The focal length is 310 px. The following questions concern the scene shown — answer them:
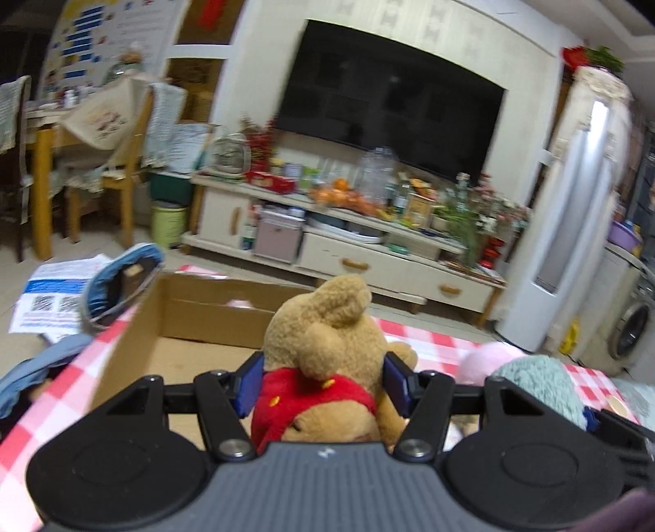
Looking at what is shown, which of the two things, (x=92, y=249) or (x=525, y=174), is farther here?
(x=525, y=174)

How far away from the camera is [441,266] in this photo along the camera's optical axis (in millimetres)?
1389

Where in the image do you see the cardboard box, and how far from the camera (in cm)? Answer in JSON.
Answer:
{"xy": [196, 323], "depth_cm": 33.6}

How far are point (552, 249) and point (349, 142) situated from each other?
1.171 meters

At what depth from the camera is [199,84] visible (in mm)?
1302

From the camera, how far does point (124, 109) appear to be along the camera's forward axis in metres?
0.913

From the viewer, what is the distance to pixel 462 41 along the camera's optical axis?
1121 millimetres

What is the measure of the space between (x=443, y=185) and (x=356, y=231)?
1.887ft

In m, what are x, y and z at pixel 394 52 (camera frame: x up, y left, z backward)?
(1.165, -0.337, -1.159)

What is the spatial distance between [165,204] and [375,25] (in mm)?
1431

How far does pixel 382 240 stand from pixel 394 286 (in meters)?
0.225

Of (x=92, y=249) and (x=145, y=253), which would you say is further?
(x=92, y=249)

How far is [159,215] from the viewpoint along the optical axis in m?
1.335

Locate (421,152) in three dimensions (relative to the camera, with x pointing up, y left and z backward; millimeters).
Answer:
(674, -477, -1372)

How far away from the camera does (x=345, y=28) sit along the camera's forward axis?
1118 millimetres

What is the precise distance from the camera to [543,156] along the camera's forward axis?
1305 millimetres

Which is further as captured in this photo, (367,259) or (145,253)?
(367,259)

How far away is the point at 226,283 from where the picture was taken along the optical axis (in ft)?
1.072
